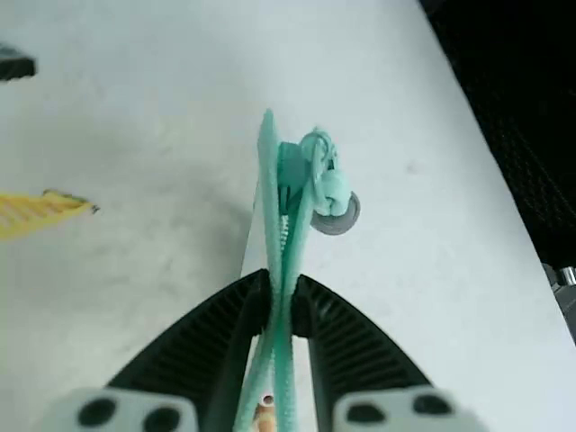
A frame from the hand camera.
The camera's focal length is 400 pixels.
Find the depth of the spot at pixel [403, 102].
Approx. 41.4 cm
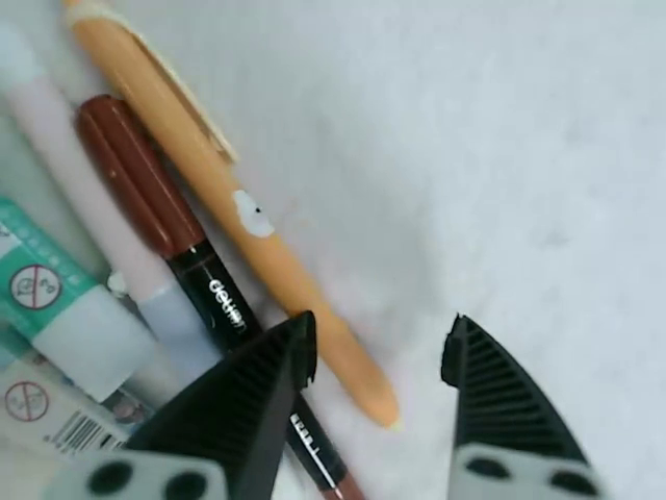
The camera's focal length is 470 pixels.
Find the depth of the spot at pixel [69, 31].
Approx. 12.6 cm
